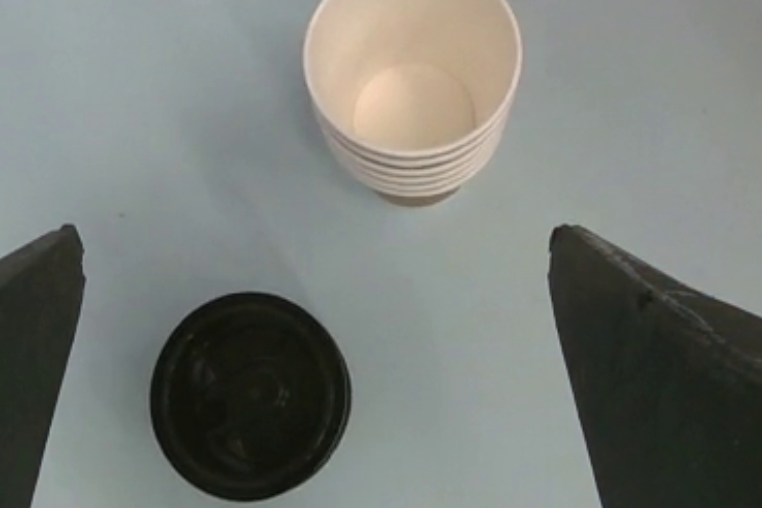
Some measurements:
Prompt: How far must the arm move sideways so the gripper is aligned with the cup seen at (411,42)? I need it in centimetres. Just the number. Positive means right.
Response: +4.7

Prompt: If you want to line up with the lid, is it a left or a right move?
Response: left

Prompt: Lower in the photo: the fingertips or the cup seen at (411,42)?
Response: the fingertips

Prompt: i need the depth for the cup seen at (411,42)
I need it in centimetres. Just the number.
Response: 39.7

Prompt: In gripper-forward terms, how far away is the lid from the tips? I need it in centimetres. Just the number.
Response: 7.5

